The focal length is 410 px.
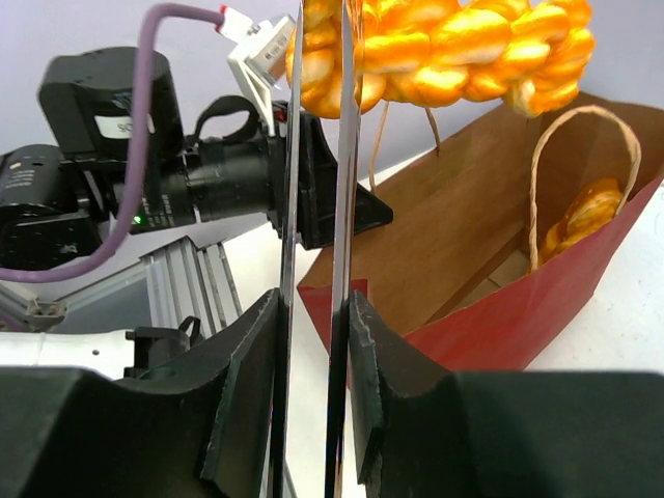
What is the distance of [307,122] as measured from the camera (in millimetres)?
266

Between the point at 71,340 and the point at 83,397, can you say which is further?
the point at 71,340

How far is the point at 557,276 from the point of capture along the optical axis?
294 millimetres

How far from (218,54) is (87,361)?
0.418m

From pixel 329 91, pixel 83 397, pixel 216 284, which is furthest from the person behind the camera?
pixel 216 284

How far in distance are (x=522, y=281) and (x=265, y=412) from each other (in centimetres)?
21.5

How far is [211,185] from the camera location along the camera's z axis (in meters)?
0.282

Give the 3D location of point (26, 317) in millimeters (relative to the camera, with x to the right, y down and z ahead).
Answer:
(-526, 108, 690)

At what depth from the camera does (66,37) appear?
1.541 ft

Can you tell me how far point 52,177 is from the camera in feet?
0.851

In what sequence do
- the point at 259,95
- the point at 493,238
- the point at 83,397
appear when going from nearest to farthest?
the point at 83,397 < the point at 259,95 < the point at 493,238

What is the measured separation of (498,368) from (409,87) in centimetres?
26.7

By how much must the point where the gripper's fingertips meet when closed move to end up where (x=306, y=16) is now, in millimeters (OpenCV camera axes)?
(-5, -124, 32)

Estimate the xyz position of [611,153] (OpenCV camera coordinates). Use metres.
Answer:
(0.261, -0.096, 0.376)

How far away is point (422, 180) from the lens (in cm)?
37.1

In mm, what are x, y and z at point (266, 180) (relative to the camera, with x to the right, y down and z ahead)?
(-47, -54, 291)

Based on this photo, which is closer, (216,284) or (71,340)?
(71,340)

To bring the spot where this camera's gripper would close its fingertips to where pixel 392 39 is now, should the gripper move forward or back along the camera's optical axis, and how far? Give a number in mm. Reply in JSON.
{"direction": "forward", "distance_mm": 54}

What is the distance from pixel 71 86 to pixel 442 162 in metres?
0.289

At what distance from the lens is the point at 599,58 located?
67.0 cm

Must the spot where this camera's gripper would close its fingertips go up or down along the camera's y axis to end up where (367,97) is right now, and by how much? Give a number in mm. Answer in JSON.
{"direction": "up", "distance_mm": 99}

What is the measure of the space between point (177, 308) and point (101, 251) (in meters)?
0.490

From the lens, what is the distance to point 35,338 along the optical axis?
39.5 cm

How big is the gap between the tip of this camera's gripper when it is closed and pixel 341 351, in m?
0.026

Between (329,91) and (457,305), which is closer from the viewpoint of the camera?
(329,91)

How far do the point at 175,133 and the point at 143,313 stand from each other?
512 millimetres

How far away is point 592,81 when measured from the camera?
0.700 m
